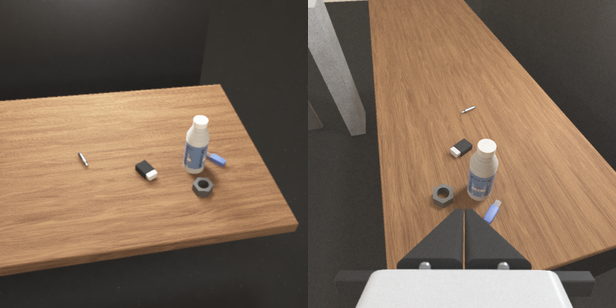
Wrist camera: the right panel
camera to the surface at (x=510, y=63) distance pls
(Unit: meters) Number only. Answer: 0.802
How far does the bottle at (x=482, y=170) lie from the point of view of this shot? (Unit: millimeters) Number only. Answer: 370
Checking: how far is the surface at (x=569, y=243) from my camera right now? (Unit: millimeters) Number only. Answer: 397
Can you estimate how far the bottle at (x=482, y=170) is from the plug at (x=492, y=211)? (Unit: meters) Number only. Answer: 0.095
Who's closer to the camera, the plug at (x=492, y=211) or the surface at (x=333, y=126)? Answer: plug at (x=492, y=211)
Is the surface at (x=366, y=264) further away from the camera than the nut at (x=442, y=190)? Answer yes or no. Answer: yes
